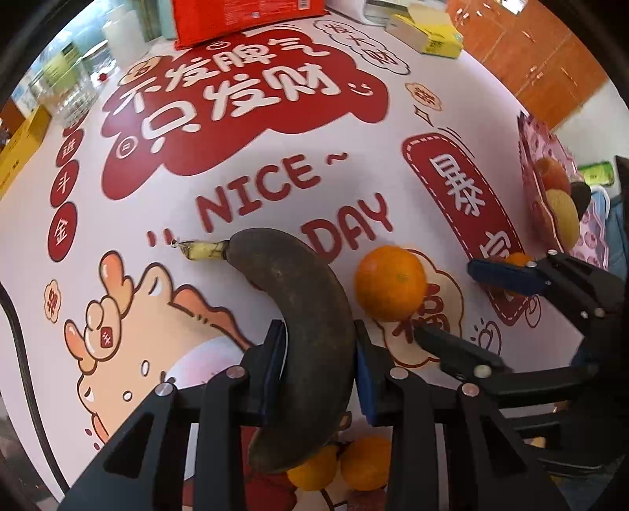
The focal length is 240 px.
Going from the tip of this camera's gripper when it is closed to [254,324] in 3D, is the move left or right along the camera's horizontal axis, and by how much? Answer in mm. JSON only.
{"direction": "left", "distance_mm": 36}

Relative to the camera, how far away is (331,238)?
0.535ft

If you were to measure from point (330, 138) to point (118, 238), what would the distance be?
0.629 ft

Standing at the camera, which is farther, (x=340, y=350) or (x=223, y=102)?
(x=223, y=102)

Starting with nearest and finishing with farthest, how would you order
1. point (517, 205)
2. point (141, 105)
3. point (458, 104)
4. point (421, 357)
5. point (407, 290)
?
point (407, 290) → point (421, 357) → point (141, 105) → point (517, 205) → point (458, 104)

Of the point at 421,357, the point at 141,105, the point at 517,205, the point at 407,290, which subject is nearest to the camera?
the point at 407,290

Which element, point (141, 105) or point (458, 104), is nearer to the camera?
point (141, 105)

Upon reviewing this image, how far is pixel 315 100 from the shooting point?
0.20 meters

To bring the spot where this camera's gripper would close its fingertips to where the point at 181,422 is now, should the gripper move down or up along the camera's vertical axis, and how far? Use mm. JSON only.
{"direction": "down", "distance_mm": 17}

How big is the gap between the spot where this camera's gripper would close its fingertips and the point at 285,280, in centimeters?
3.5

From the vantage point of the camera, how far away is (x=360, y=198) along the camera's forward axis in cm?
17.4

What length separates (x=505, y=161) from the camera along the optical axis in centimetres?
22.4

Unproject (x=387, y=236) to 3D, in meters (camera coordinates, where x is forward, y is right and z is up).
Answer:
(0.169, 0.054, 0.022)

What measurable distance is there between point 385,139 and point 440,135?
0.257ft

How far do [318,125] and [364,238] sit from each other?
111 mm

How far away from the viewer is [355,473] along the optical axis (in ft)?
0.33

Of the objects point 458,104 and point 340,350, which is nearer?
point 340,350

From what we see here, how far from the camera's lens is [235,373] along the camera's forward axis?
0.249 ft

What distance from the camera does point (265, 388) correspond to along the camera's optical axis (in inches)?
2.85

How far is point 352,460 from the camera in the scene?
107 mm

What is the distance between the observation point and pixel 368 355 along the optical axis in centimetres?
8.9

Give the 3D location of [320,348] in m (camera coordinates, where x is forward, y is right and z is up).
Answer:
(0.092, 0.003, -0.032)

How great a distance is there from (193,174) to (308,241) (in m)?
0.10

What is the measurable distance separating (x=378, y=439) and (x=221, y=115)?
0.28m

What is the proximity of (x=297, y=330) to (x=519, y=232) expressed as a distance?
265 mm

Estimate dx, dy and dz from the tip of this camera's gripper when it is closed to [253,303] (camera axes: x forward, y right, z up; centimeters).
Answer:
(1.6, -3.7, 1.2)

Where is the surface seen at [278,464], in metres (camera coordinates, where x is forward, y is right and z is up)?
(0.068, -0.013, -0.075)
